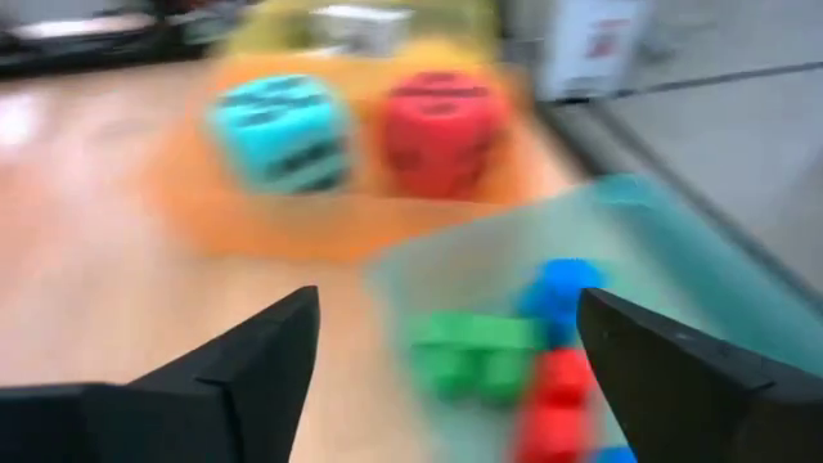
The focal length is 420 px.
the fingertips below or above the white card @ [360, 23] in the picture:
Below.
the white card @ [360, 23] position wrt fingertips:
Left by 7cm, up by 11cm, forward by 40cm.
